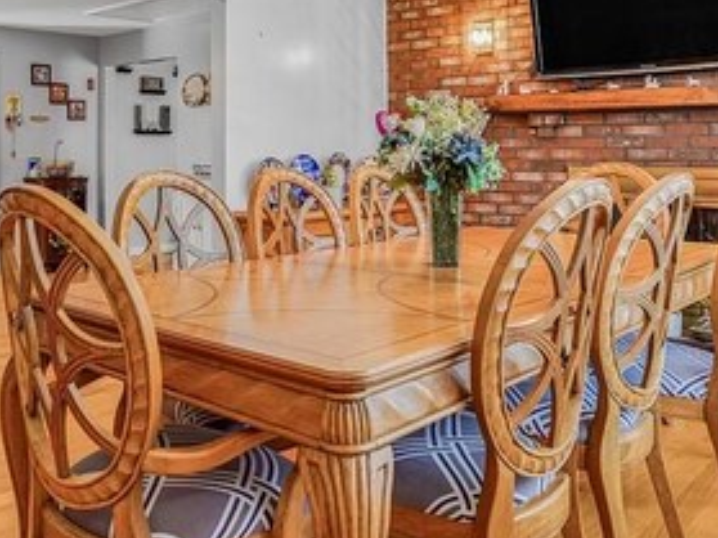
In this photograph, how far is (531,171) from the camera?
4.60 meters

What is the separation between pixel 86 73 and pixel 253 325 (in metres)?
6.56

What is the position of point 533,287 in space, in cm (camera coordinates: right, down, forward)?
(40, 3, 192)

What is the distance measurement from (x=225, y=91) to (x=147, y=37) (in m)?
3.16

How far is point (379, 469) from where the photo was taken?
131 cm

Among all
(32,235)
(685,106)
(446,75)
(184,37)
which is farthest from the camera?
(184,37)

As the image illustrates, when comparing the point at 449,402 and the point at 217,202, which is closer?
the point at 449,402

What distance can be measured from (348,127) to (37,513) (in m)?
3.88

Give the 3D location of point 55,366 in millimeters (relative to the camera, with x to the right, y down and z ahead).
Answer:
(-535, 169, 1372)

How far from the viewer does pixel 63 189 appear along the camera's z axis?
7157 millimetres

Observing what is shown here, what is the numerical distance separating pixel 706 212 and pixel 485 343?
313cm

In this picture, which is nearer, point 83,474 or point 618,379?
point 83,474

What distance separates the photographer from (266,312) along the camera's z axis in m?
1.61

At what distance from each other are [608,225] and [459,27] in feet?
11.5

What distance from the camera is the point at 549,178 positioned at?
456cm

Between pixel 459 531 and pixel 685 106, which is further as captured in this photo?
pixel 685 106

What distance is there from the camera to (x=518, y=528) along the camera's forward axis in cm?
156

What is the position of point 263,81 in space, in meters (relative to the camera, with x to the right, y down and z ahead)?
(-0.55, -1.08, 4.38)

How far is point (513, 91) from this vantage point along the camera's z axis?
4.61m

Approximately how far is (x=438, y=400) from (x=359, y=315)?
0.28 m

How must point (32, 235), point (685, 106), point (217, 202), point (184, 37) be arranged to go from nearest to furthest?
point (32, 235), point (217, 202), point (685, 106), point (184, 37)

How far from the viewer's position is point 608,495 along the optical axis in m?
1.83

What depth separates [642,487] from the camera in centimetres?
277
